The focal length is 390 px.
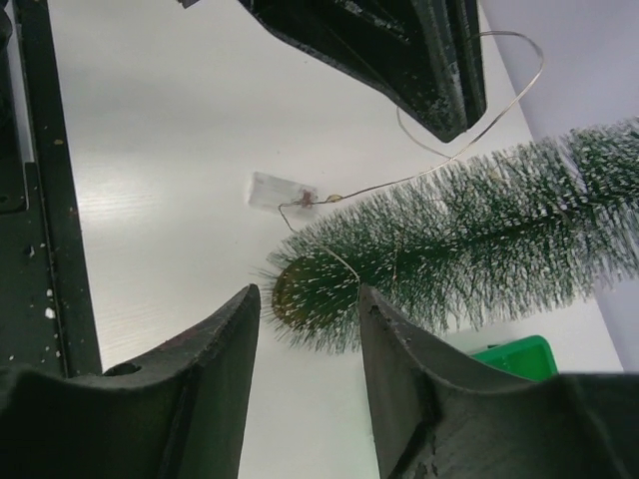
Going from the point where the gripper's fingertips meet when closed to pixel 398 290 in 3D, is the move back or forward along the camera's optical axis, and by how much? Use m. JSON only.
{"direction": "forward", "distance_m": 0.132}

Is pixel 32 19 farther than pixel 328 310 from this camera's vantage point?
Yes

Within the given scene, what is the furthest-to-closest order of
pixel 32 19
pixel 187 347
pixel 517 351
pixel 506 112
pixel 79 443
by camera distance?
pixel 506 112 → pixel 517 351 → pixel 32 19 → pixel 187 347 → pixel 79 443

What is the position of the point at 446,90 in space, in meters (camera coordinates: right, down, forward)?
(0.037, -0.045, 0.114)

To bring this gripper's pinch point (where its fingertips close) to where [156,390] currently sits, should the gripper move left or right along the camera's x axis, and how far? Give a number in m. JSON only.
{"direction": "left", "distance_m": 0.020}

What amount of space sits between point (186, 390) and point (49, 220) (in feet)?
1.243

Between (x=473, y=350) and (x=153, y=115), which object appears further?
(x=473, y=350)

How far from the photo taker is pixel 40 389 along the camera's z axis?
0.116ft

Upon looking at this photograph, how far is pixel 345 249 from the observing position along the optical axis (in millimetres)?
297

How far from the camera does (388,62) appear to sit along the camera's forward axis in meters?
0.120

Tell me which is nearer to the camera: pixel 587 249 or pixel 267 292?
pixel 587 249

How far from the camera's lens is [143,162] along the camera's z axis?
0.410m

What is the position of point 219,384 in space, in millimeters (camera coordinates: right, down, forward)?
(-22, 32, 87)

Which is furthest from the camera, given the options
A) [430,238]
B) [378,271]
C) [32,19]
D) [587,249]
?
[32,19]

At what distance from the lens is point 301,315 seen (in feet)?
1.084

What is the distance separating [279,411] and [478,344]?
28.1cm

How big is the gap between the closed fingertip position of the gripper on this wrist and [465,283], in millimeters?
147

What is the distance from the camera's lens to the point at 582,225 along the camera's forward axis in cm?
20.8

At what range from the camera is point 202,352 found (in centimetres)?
8.5

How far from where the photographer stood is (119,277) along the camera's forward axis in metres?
0.372

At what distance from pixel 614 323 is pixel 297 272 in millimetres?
580

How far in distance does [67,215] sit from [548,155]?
398mm

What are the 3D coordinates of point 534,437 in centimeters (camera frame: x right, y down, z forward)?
(2.3, 2.0, 4.1)

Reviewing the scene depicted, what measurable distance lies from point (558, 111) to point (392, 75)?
2.189 ft

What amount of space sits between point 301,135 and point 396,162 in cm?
14.3

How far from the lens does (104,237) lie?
377 millimetres

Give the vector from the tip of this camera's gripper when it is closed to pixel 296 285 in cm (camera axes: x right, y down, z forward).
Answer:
(-1.6, 1.7, 18.8)
